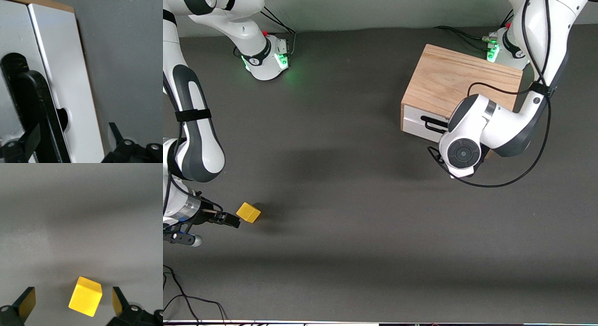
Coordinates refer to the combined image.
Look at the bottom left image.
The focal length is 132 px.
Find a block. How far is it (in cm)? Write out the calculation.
Pixel: (86, 296)
Endpoints: (80, 312), (92, 281)
Size in pixels = √((92 − 80)² + (312 − 281)²) = 33 px
Physical size ≈ 6.3 cm
Distance = focal length × physical size ÷ size in pixels = 132 × 6.3 ÷ 33 = 25.2 cm
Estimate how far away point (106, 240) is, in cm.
27.9
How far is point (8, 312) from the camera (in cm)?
10.1
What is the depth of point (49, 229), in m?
0.287
